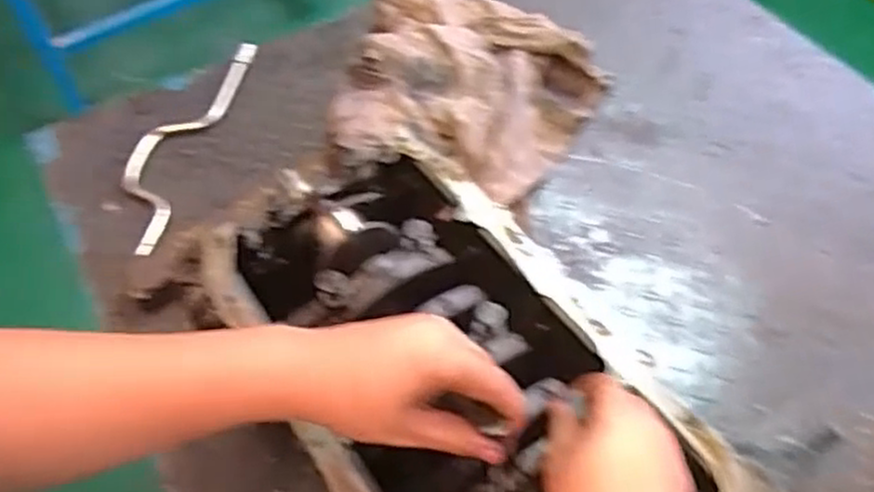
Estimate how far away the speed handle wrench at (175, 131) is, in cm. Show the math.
Opposite edges: (247, 43), (135, 255)
Real size across the view ≈ 33.3 cm
Size in pixels = √((247 − 135)² + (255 − 43)²) = 240 px
Focal length ≈ 730 px
Distance = focal length × real size ÷ size in pixels = 730 × 33.3 ÷ 240 = 101.3 cm
